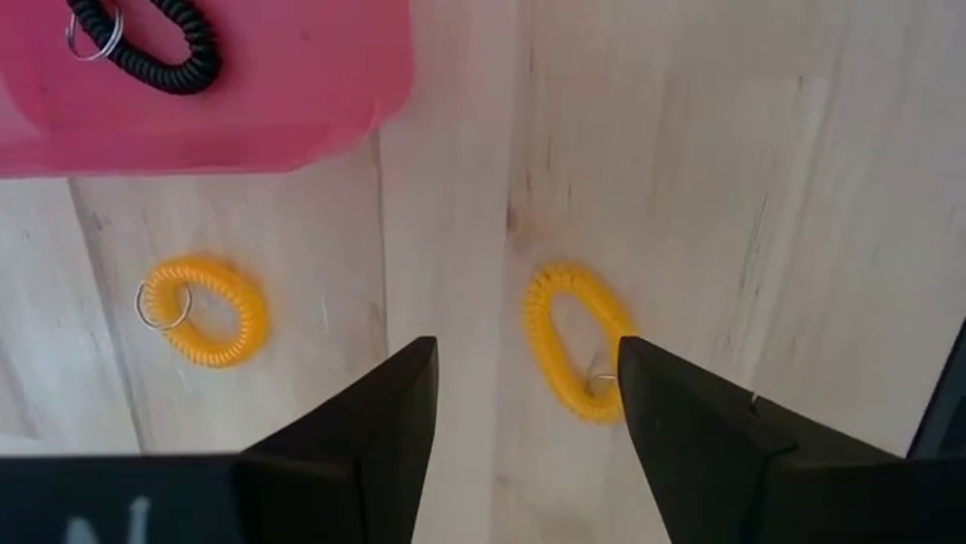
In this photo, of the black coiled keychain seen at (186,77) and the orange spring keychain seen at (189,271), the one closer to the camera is the black coiled keychain.
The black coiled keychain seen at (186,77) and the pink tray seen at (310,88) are 4 centimeters apart.
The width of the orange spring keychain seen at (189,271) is 5 centimeters.
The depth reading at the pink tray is 17 centimeters.
